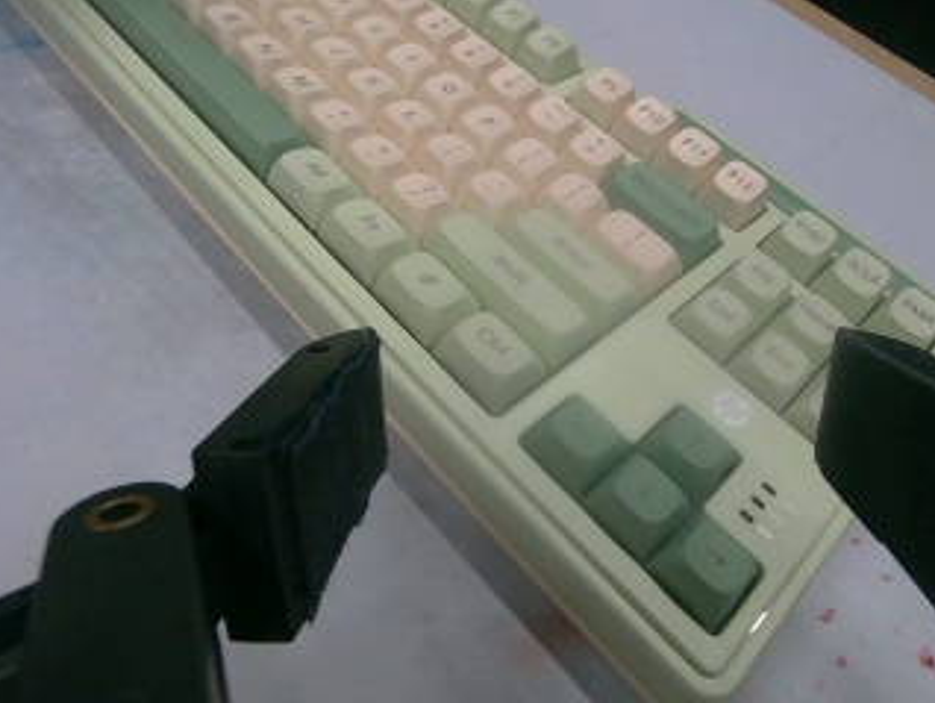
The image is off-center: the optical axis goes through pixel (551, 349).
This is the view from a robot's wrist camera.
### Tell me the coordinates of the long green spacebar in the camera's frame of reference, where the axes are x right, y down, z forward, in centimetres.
(-9.9, -7.7, 18.3)

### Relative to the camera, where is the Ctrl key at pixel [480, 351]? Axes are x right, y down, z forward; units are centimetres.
(-1.6, 0.0, 14.8)

